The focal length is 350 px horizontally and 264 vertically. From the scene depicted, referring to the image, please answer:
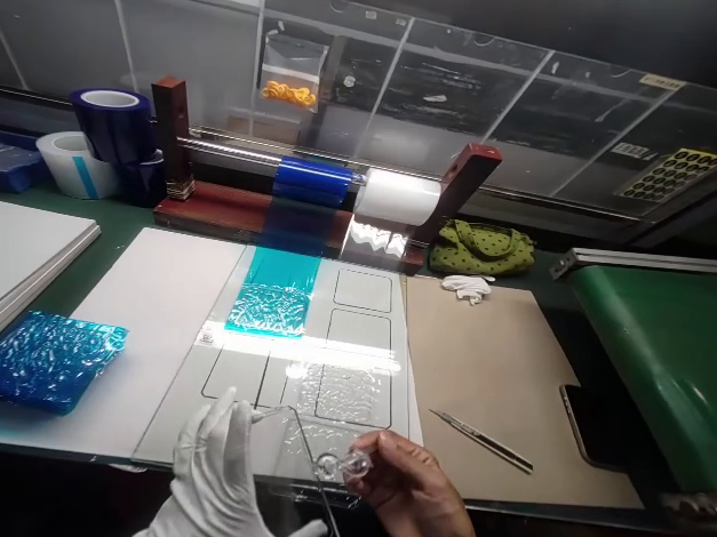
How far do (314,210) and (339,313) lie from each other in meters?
0.268

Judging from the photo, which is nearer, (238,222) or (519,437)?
(519,437)

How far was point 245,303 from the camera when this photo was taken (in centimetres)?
60.6

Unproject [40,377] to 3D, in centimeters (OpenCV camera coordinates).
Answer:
(-38.0, 17.3, 38.2)

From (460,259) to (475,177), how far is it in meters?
0.256

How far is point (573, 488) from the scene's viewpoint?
55.4cm

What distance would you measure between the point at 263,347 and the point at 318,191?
37.5cm

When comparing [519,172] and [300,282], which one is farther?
[519,172]

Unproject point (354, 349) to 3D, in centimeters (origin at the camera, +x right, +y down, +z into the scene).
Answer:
(-0.9, 18.3, 61.2)

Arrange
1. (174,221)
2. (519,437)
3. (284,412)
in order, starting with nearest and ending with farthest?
(284,412)
(519,437)
(174,221)

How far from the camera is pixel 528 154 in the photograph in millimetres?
739

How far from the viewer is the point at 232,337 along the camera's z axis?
555mm

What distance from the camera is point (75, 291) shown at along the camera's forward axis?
0.534 m

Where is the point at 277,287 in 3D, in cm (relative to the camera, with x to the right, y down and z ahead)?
(-15.3, 4.7, 65.1)

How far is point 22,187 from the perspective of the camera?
2.141 feet

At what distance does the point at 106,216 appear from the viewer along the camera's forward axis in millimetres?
680

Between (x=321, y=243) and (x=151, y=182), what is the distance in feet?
1.308

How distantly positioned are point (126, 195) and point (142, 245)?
188 millimetres

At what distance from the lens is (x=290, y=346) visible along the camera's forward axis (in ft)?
1.887

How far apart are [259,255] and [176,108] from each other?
0.350 meters

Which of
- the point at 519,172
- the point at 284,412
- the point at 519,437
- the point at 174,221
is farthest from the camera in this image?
the point at 519,172

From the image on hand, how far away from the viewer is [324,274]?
2.342 feet
